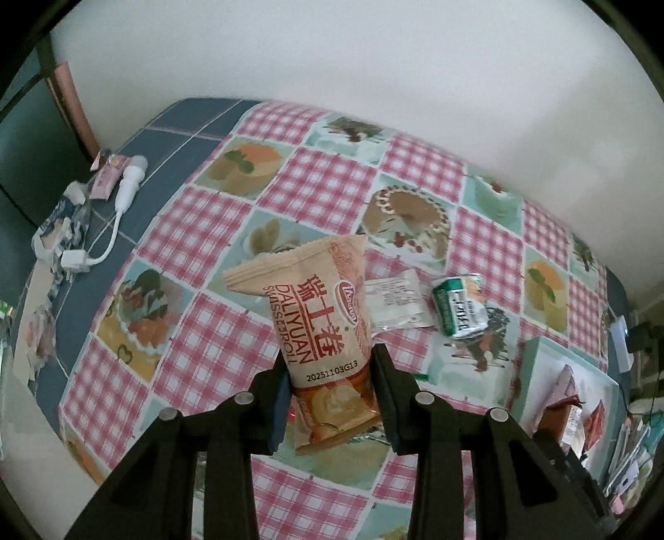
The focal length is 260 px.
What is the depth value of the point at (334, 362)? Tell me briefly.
Estimated at 9.4 cm.
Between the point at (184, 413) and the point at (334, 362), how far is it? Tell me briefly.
Just about 20.4 cm.
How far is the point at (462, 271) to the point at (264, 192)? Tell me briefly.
26.8 cm
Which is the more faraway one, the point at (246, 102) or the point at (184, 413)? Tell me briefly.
I'd go with the point at (246, 102).
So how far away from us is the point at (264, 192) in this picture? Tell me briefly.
Depth: 30.8 cm.
